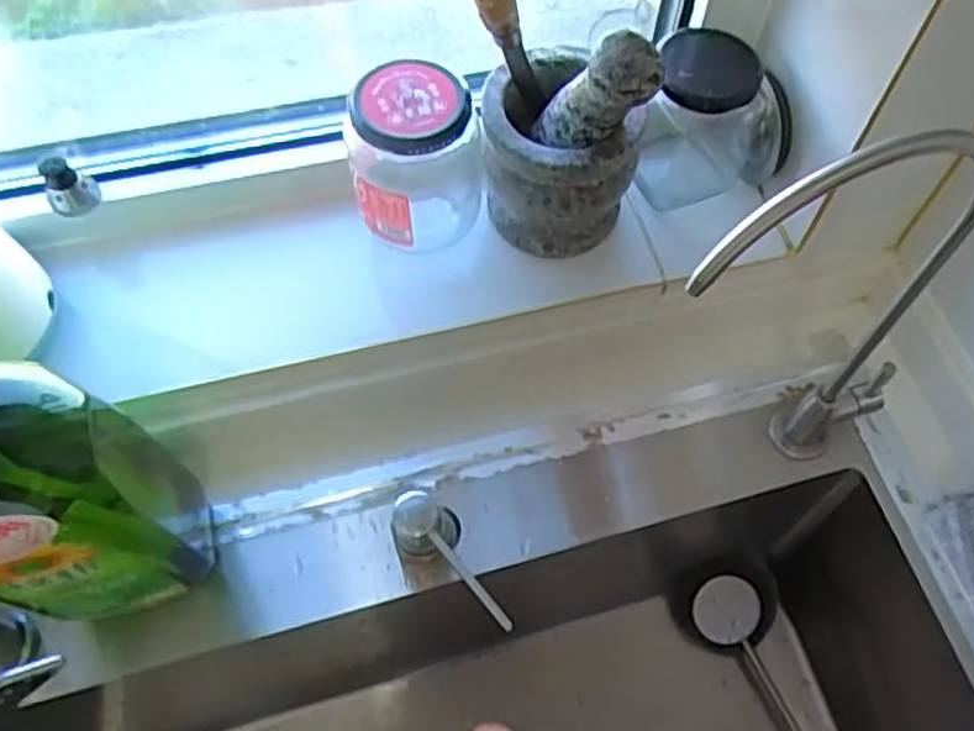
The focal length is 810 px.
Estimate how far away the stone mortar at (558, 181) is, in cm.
54.8
